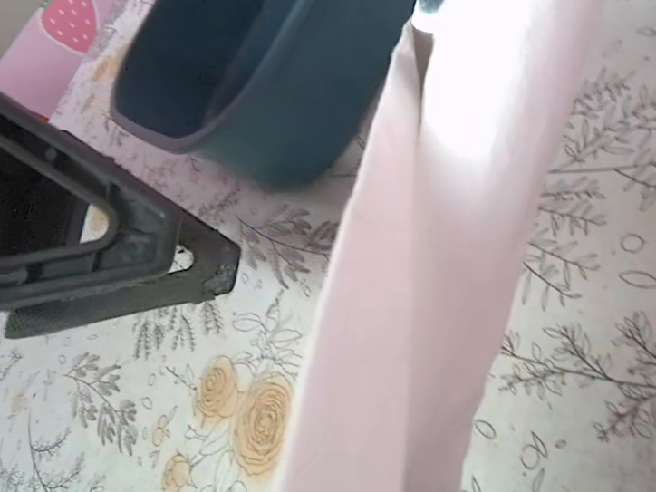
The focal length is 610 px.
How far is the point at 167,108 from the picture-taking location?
14.38 inches

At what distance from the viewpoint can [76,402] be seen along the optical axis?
37.8 cm

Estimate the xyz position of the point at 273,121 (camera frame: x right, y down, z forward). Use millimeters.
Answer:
(-23, -50, 257)

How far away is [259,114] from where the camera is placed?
25.2cm

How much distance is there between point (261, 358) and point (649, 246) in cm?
16.9

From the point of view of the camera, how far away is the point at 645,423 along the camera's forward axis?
16.4cm

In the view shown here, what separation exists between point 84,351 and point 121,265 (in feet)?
0.999

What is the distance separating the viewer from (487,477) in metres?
0.189

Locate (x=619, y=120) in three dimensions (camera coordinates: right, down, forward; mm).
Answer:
(100, -41, 202)

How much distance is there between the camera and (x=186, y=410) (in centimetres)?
30.4

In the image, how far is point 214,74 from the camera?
0.385m

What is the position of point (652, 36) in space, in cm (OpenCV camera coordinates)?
(11.4, -6.9, 20.4)

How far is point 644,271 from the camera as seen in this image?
7.01 inches

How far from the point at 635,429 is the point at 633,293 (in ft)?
0.119

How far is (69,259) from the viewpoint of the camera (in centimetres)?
11.7

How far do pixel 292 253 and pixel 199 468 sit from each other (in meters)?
0.099
